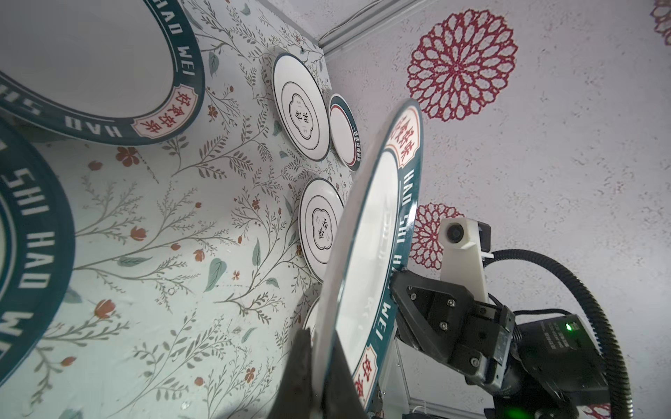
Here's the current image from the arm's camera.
Comparing point 239,280 and point 555,51, the more distant object is point 555,51.
Comparing point 567,385 and point 342,40, the more distant object is point 342,40.
Comparing point 235,357 and point 456,292, the more distant object is point 235,357.
Looking through the camera, point 182,216 is about 22.4 cm away.
A string stretched from point 567,385 to point 555,51 would measure 54.9 cm.
